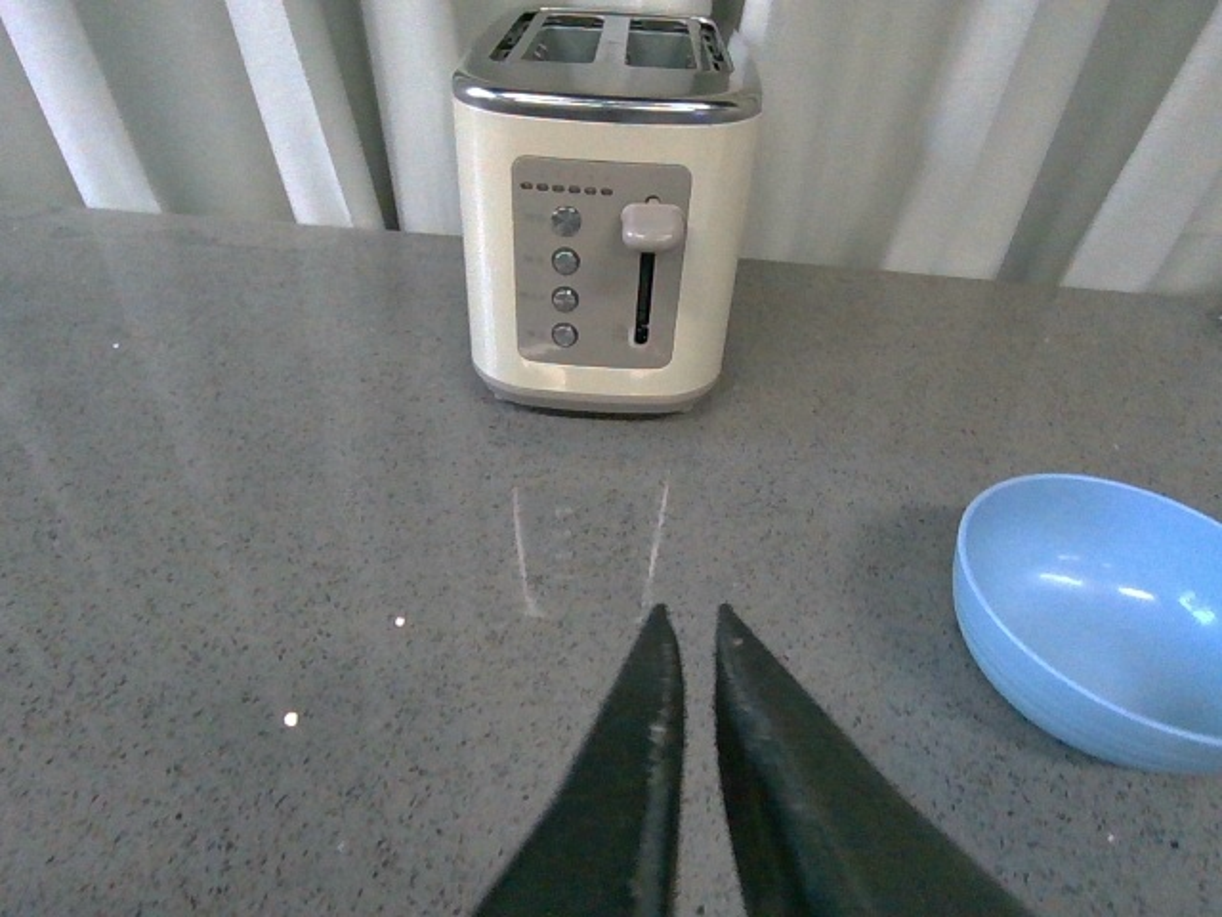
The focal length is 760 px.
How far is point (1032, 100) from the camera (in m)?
0.56
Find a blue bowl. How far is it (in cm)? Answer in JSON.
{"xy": [1089, 577], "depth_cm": 36.1}
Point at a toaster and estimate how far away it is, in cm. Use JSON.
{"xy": [608, 125], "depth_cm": 36.2}
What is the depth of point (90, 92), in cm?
61.4
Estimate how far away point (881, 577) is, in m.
0.39
